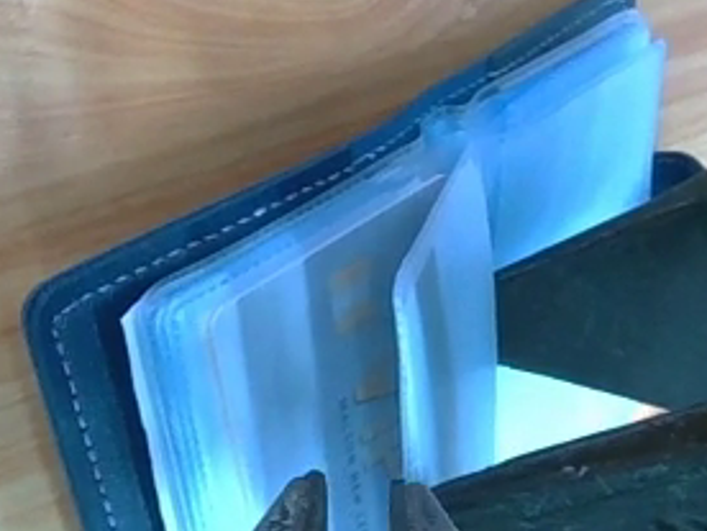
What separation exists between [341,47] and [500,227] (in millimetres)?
45

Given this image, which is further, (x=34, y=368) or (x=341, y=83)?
(x=341, y=83)

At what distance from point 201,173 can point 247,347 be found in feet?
0.115

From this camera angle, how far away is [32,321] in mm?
161

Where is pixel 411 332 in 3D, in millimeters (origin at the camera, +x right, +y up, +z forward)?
(9, -11, 172)

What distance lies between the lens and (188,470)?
0.165 metres

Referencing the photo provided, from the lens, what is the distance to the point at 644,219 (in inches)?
7.38

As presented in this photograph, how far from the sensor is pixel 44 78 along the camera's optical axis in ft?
0.539

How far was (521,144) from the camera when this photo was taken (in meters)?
0.213

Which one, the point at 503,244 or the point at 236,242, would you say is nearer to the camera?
the point at 236,242

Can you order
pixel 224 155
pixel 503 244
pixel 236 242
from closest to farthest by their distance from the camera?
pixel 236 242
pixel 224 155
pixel 503 244

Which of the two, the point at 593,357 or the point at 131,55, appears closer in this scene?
the point at 131,55

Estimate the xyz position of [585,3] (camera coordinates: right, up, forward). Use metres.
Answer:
(0.048, 0.053, 0.234)

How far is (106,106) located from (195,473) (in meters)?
0.057

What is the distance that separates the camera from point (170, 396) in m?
0.160

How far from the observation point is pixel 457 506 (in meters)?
0.150

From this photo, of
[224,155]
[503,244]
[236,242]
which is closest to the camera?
[236,242]

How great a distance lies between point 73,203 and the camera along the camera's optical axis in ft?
0.561

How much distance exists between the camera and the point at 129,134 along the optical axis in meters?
0.175

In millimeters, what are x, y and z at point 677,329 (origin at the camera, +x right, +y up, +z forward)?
(58, -12, 196)

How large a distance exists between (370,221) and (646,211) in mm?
49
